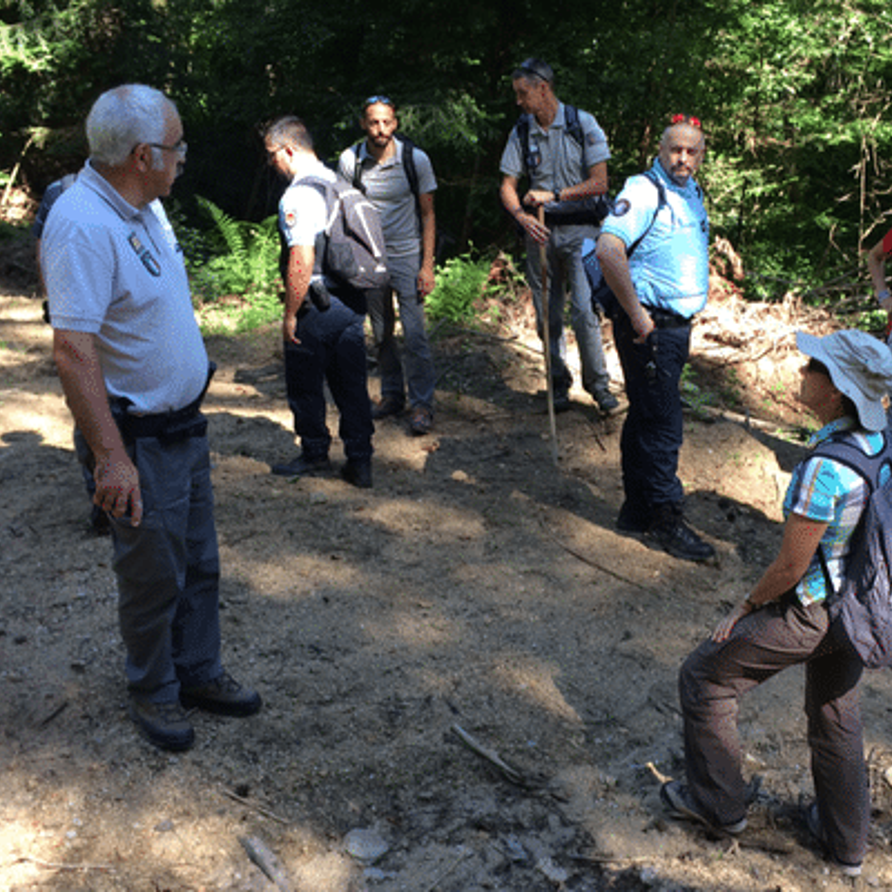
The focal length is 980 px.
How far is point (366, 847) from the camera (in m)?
3.408
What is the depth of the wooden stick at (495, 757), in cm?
380.3
